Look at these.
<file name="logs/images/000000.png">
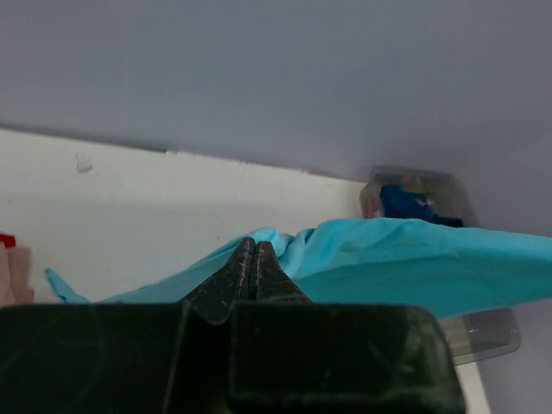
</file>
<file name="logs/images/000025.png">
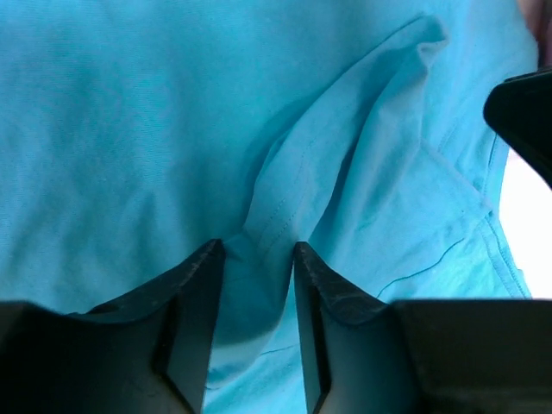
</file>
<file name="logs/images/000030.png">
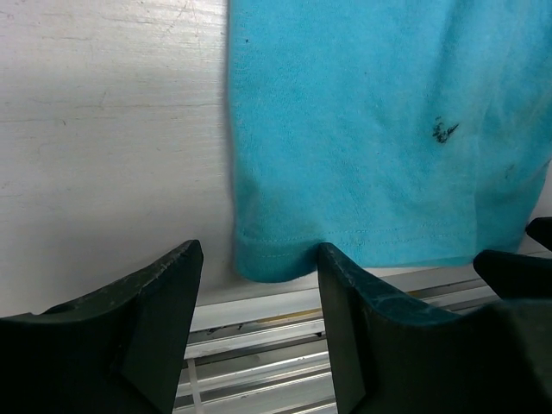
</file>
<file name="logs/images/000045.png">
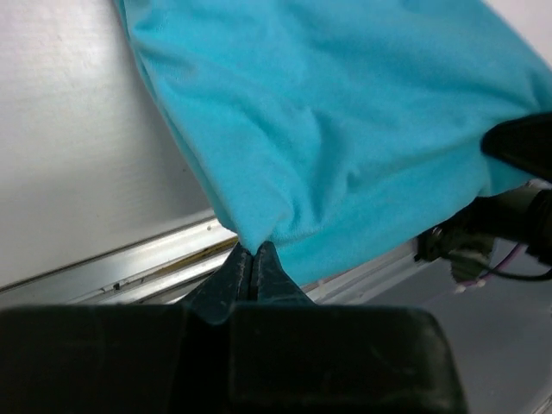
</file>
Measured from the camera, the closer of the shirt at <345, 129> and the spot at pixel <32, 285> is the shirt at <345, 129>.
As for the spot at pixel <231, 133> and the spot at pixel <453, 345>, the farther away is the spot at pixel <453, 345>.
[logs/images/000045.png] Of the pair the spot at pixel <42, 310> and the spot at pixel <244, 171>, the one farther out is the spot at pixel <244, 171>.
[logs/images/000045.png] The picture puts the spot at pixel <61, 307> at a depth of 34 millimetres.
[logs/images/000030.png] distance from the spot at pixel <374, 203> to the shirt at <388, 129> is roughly 34 millimetres
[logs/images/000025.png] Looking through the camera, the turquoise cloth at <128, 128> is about 119 millimetres away.
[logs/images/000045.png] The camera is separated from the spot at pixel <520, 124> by 153 millimetres.
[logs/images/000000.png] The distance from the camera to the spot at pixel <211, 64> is 486 millimetres.
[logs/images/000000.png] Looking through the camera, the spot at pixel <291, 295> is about 85 millimetres away.
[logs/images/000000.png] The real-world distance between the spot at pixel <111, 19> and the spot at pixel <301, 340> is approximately 489 millimetres.
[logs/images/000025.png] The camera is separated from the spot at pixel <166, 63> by 117 millimetres.
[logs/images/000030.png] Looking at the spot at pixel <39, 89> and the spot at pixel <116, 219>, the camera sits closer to the spot at pixel <39, 89>.
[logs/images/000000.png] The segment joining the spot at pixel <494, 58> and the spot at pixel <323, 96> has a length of 269 millimetres.
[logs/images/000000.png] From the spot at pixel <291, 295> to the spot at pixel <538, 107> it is 785 millimetres.
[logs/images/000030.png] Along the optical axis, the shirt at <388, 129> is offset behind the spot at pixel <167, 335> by 47 millimetres.
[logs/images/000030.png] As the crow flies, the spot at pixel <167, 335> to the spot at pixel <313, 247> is 77 millimetres.
